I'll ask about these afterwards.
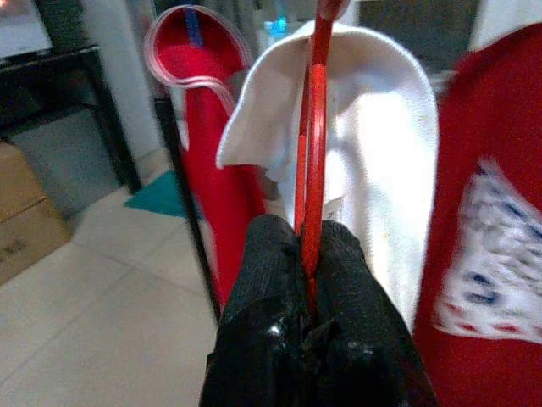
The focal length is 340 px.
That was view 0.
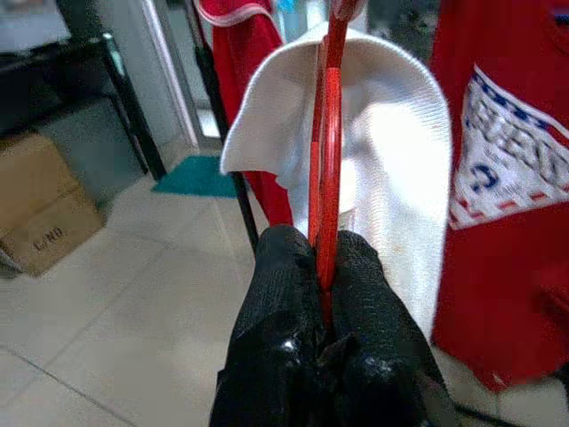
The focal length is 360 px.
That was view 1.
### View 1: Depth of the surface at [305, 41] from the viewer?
11.6 centimeters.

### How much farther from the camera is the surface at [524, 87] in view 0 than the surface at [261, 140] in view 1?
13.5 centimeters.

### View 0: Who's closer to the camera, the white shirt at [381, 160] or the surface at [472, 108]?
The white shirt at [381, 160].

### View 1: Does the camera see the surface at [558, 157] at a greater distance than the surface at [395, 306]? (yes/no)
Yes.

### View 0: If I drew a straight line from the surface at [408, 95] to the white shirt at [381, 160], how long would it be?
2.4 centimeters.

